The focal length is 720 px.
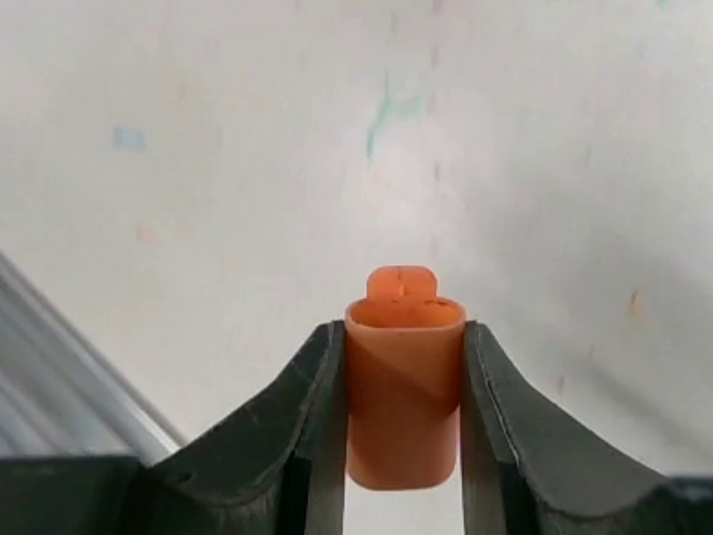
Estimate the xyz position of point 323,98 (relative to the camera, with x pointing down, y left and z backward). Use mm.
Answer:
(-57, 11, -241)

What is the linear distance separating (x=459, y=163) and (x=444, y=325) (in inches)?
3.80

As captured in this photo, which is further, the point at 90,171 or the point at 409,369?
the point at 90,171

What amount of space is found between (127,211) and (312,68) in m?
0.098

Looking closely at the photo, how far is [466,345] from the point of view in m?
0.129

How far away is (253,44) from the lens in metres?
0.251

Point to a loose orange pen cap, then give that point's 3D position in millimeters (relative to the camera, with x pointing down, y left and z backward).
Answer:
(404, 407), at (26, -9, -137)

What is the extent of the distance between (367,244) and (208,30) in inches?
3.87

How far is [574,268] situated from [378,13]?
10.2cm

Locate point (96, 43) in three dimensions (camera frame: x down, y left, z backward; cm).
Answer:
(-8.8, 10.2, -28.4)

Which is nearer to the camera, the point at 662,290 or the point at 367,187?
the point at 662,290

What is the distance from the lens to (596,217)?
0.671ft

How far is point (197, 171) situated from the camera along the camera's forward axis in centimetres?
26.9

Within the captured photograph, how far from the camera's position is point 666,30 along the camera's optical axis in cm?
18.9

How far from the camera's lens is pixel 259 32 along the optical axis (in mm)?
249

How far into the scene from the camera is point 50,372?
1.024ft

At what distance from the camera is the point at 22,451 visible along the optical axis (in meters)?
0.323

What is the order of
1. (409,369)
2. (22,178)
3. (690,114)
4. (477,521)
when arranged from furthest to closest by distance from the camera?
1. (22,178)
2. (690,114)
3. (409,369)
4. (477,521)
